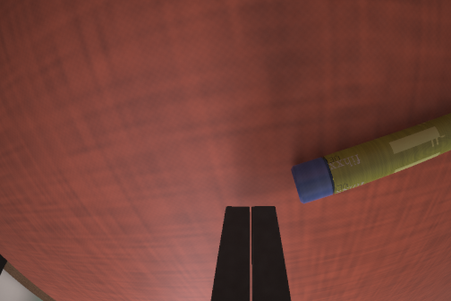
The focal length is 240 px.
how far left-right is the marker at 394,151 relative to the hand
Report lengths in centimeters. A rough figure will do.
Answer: 5 to the right
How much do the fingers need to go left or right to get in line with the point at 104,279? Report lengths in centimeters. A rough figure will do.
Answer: 12 to the left
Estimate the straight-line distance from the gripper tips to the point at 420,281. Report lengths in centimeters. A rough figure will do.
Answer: 26
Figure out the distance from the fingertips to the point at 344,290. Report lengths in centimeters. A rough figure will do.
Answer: 15
